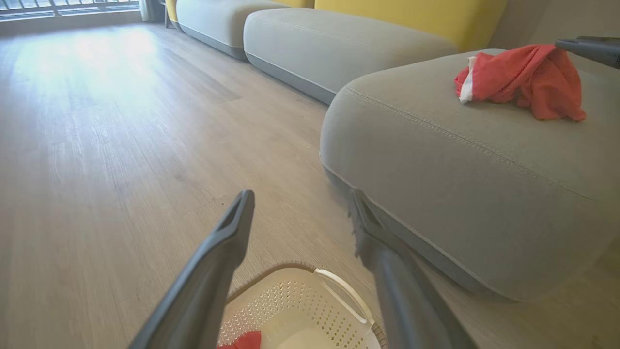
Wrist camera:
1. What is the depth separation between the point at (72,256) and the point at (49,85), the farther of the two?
73.0 centimetres farther.
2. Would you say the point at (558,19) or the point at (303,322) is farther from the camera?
The point at (558,19) is deeper.
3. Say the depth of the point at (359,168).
I'd estimate 58.4 centimetres.
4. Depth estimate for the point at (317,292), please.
It's roughly 41.8 centimetres from the lens.
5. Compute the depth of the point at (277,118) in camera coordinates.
Maybe 113.0 centimetres.
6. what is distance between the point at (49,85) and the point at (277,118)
They're about 135.3 centimetres apart.
